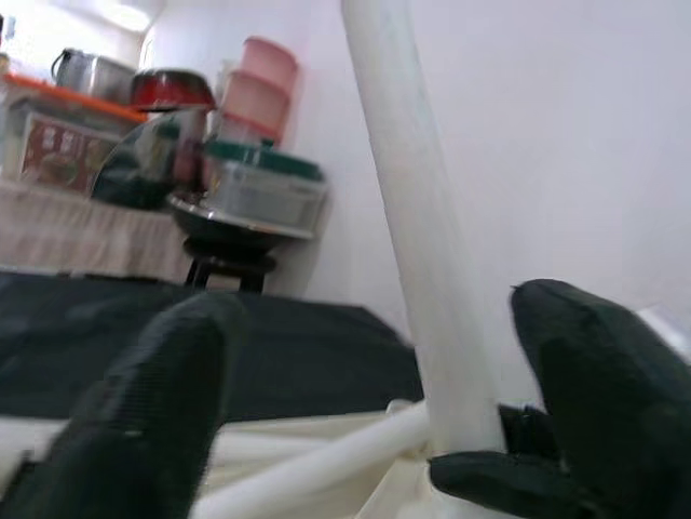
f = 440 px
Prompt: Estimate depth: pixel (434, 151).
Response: Looks like 174mm.

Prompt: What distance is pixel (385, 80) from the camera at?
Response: Close to 171mm.

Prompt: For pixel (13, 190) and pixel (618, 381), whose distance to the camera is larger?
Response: My answer is pixel (13, 190).

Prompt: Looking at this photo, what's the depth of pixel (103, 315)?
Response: Around 595mm.

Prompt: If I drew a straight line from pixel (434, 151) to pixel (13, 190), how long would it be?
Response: Best guess: 1309mm.

